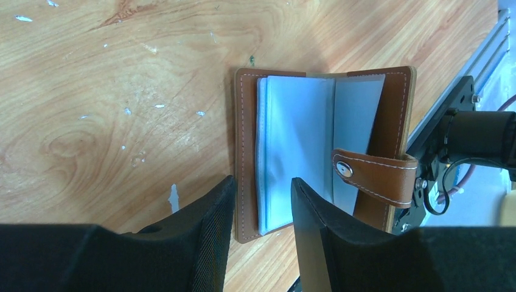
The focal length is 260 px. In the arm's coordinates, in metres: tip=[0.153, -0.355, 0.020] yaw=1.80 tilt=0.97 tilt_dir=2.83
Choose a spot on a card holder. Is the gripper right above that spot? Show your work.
Card holder: pixel (386, 160)
Going straight down, the gripper lands at: (255, 179)
Error right in the image ≈ 0.044 m
Error up in the image ≈ 0.014 m
Image right, in the arm's axes = (cos(yaw), sin(yaw)) = (cos(1.80), sin(1.80)) = (-0.227, 0.974)
Image up, in the arm's axes = (-sin(yaw), cos(yaw)) = (-0.974, -0.227)
Move = error right × image right + error up × image up = 0.044 × (-0.227, 0.974) + 0.014 × (-0.974, -0.227) = (-0.024, 0.040) m
Target = tip + move = (0.153, -0.355) + (-0.024, 0.040) = (0.129, -0.315) m
Distance to move = √((-0.024)² + 0.040²) = 0.047 m
Lined up (within 0.02 m)? 0.047 ≥ 0.02, so no
